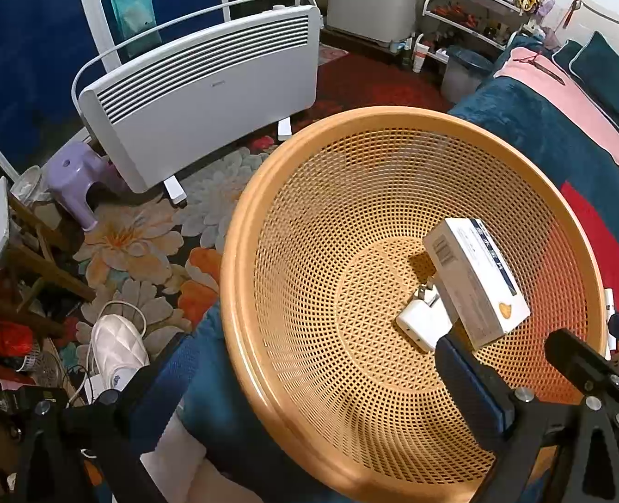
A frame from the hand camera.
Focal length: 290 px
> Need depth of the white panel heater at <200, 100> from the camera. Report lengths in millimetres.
It's about 697 mm away.
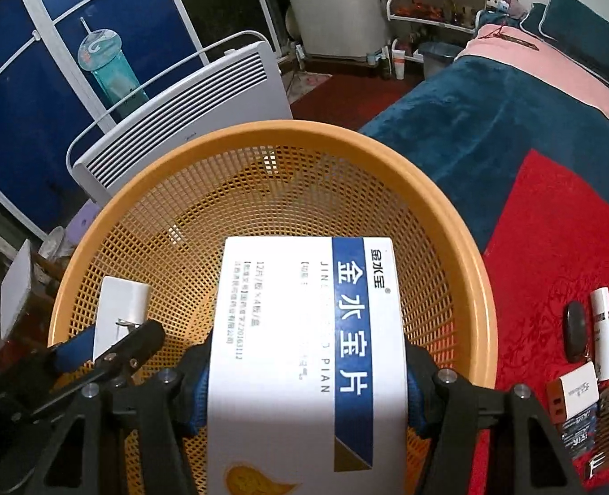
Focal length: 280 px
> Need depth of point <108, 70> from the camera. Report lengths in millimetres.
It's about 829 mm away.
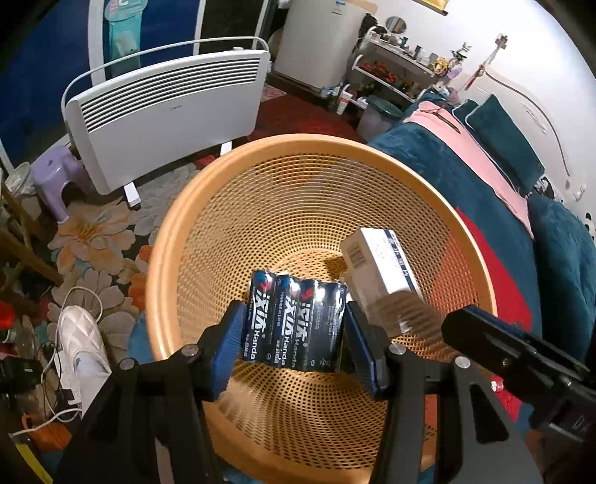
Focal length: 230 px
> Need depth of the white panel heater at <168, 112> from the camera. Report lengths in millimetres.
It's about 581 mm away.
